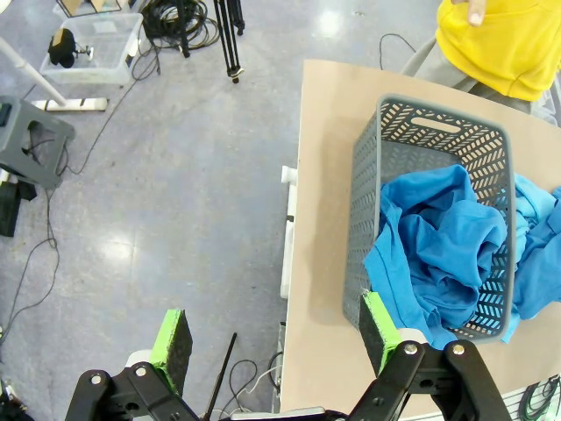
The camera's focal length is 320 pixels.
[INFO] pixel column 49, row 387 depth: 114 centimetres.
[INFO] pixel column 73, row 49 distance from viewpoint: 125 centimetres.
[INFO] camera range to pixel column 391, row 50: 150 centimetres.
[INFO] camera range to pixel column 538, row 278: 39 centimetres.
[INFO] lens-to-pixel column 413, row 275 distance: 39 centimetres.
[INFO] sensor-to-pixel column 265, row 246 distance: 132 centimetres.
[INFO] est. distance pixel column 391, row 50 to pixel column 538, row 278: 150 centimetres.
